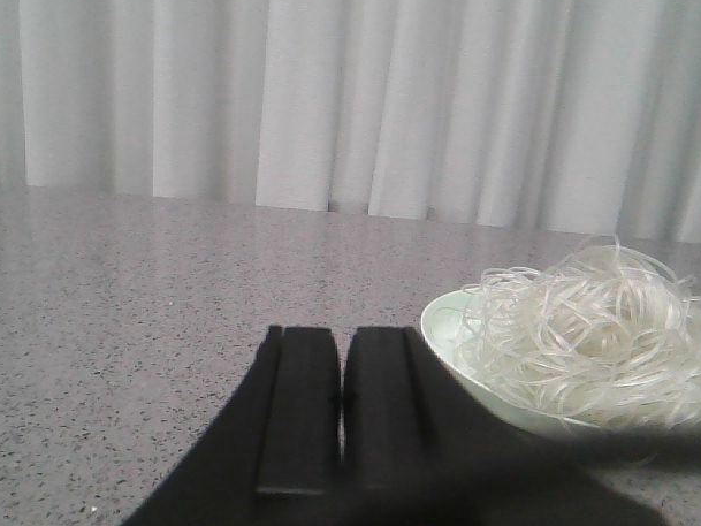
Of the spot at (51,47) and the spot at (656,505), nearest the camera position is the spot at (656,505).
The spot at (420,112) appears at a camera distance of 68.3cm.
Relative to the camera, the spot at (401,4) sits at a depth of 63.6cm.
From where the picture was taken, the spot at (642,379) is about 27.8cm away.
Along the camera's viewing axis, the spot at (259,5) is 66.0cm out.
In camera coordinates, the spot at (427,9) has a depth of 64.3cm.
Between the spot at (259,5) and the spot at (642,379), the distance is 58.2cm.
